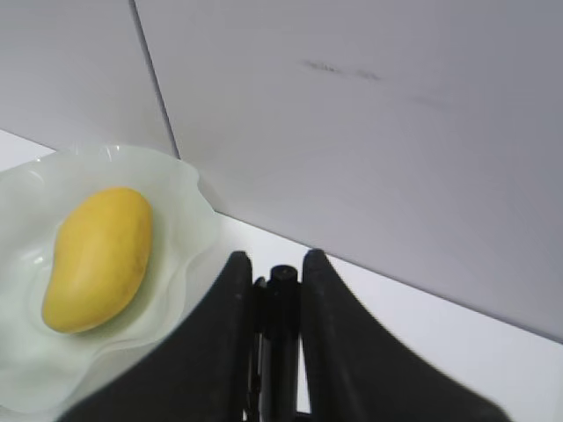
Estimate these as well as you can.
From where the camera stands, is the spot at <517, 173> or the pen at <283, 295> closer? Reply in plain English.
=> The pen at <283, 295> sits closer.
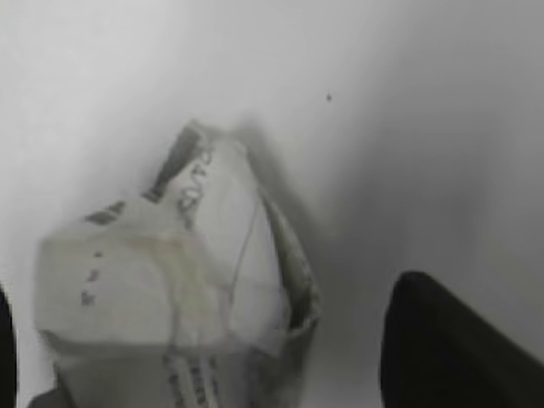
From where the camera stands, is the spot at <378, 112> or the waste paper at <177, 346> closer? Reply in plain English.
=> The waste paper at <177, 346> sits closer.
